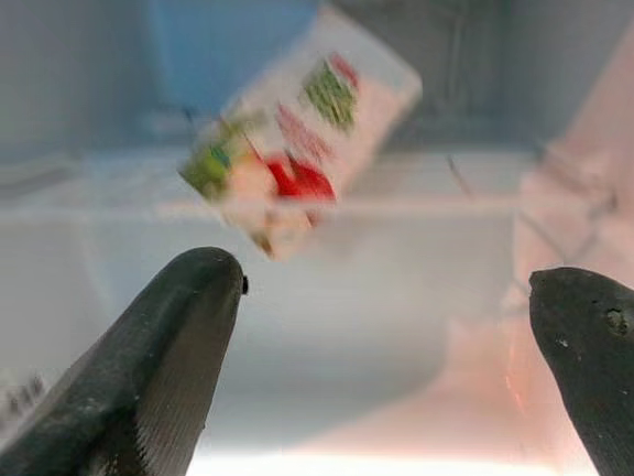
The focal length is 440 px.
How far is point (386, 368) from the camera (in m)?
0.34
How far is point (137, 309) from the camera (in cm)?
6.9
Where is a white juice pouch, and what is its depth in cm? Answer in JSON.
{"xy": [294, 139], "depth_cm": 21.8}
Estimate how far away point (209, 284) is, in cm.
8.0
